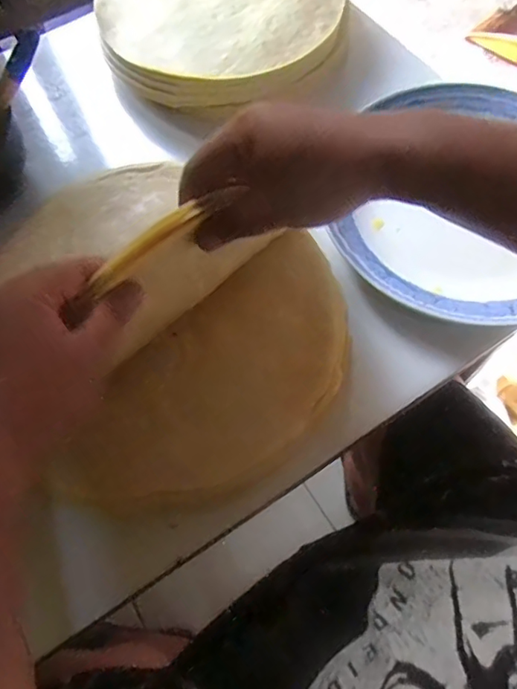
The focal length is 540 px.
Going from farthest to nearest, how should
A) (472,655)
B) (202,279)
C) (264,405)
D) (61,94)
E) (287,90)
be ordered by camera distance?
(61,94), (287,90), (264,405), (202,279), (472,655)

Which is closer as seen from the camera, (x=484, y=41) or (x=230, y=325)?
(x=230, y=325)

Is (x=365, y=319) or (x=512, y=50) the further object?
(x=512, y=50)

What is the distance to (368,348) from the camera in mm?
449

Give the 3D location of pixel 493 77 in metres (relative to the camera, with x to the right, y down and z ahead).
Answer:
(0.828, -0.941, 1.857)

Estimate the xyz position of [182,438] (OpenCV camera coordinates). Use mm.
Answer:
(-57, 71, 408)

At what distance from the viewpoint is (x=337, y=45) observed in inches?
21.23

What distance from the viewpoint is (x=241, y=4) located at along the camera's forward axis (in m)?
0.556

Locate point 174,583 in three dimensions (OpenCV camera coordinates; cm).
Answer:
(-15.7, 44.6, 101.7)

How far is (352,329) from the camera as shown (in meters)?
0.452

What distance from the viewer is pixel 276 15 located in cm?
54.0

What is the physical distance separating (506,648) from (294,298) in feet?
0.877

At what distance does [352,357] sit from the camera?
1.449ft

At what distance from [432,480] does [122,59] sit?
526 mm

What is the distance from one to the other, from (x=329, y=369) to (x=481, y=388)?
0.595 meters

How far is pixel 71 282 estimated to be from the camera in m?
0.291

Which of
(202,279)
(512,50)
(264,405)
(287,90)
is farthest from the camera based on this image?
(512,50)

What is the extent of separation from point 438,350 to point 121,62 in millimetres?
426

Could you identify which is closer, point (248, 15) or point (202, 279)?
point (202, 279)

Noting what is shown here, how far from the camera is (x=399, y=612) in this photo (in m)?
0.312

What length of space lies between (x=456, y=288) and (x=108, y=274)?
50.9cm

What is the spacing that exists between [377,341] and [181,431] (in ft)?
0.587

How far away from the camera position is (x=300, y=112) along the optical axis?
288 millimetres
